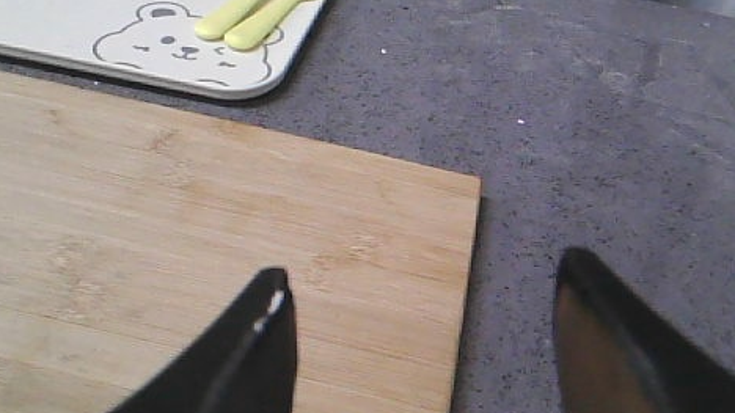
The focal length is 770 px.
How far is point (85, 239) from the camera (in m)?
0.355
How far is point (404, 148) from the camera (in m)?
0.475
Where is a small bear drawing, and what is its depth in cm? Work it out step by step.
Location: (157, 43)
Edge pixels: (123, 28), (269, 64)
Apparent size = √((269 − 123)² + (64 − 28)²) = 150 px
Actual size ≈ 10.4 cm
Depth = focal length × actual size ÷ apparent size = 770 × 10.4 ÷ 150 = 53.4 cm
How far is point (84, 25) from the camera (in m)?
0.524
